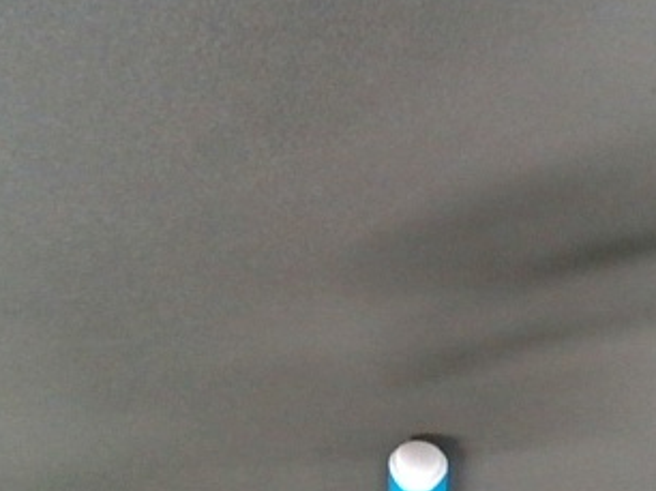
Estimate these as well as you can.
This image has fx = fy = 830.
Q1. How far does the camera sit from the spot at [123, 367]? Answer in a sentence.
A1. From the lens, the spot at [123, 367] is about 21.6 cm away.

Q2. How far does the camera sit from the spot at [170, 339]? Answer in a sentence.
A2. From the lens, the spot at [170, 339] is about 20.8 cm away.

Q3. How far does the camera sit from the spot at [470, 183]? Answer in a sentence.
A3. From the lens, the spot at [470, 183] is about 16.6 cm away.

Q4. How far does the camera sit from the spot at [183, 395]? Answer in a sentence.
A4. From the lens, the spot at [183, 395] is about 22.1 cm away.

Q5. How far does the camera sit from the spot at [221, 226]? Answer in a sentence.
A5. From the lens, the spot at [221, 226] is about 18.3 cm away.

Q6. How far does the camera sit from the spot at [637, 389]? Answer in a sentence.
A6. From the lens, the spot at [637, 389] is about 19.4 cm away.

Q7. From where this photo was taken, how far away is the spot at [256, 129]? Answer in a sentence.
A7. The camera sees the spot at [256, 129] at a depth of 16.7 cm.

